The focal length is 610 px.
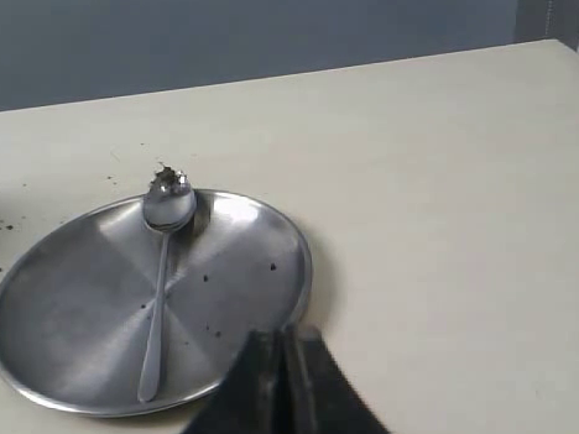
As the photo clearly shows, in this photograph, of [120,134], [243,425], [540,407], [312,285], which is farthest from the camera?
[120,134]

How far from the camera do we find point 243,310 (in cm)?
38.8

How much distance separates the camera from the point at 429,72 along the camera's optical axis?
663 mm

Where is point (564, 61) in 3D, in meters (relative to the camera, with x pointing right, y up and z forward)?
(0.293, 0.166, 0.653)

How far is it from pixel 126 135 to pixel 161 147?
0.050 meters

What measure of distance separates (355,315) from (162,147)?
0.953ft

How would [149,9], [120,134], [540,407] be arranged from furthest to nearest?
[149,9] > [120,134] > [540,407]

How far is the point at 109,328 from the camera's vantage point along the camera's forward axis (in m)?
0.387

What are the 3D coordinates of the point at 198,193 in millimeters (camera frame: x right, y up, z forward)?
(-70, 18, 472)

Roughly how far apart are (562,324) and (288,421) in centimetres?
31.4

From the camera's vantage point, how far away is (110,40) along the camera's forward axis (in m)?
0.856

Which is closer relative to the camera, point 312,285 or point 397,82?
point 312,285

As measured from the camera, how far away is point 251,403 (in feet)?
0.284

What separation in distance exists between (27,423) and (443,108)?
44.7 centimetres

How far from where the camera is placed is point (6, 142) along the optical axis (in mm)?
626

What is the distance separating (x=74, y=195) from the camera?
529 mm

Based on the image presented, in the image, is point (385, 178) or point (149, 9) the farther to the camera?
point (149, 9)

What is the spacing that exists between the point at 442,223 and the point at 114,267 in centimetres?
23.9

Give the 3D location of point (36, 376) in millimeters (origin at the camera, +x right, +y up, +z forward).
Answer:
(-145, -91, 352)

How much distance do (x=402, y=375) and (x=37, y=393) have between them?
20.2 cm

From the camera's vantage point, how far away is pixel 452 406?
0.324 m

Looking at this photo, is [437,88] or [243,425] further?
[437,88]

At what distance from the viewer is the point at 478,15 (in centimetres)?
90.6
